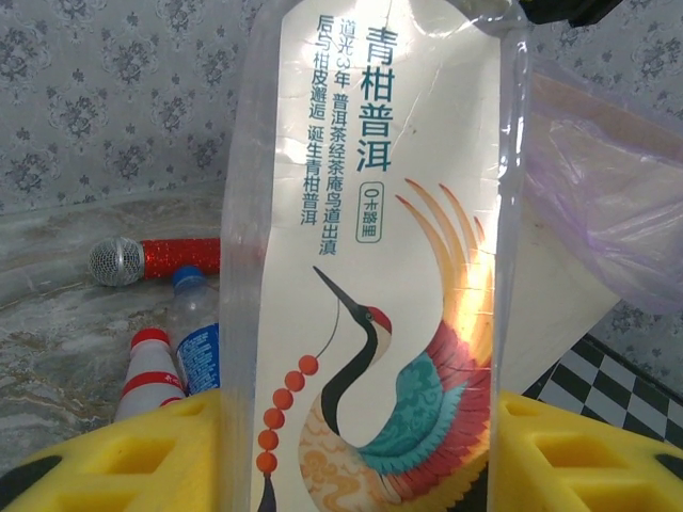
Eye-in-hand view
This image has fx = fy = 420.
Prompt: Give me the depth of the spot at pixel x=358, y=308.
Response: 64 mm

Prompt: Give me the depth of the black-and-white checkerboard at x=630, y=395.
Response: 470 mm

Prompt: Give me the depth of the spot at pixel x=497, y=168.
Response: 68 mm

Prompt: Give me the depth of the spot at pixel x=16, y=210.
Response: 469 mm

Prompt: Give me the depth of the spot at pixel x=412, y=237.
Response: 66 mm

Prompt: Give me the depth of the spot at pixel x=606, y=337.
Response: 657 mm

